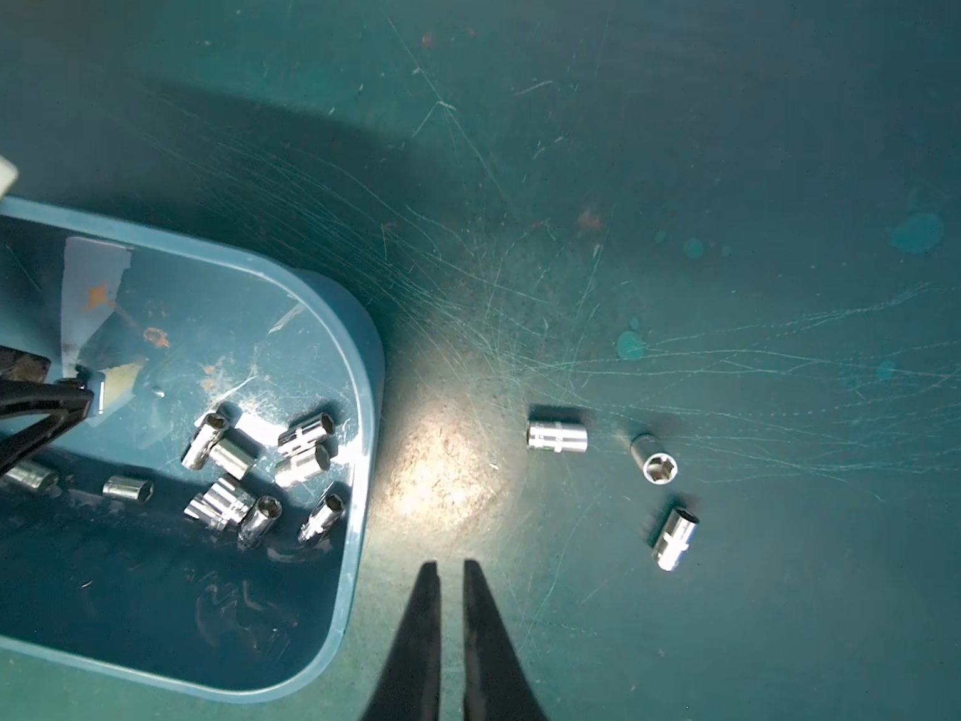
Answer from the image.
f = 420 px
Which is closer to your fingertips, the short socket seen at (303,464) or the translucent blue-grey storage box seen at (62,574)?
the short socket
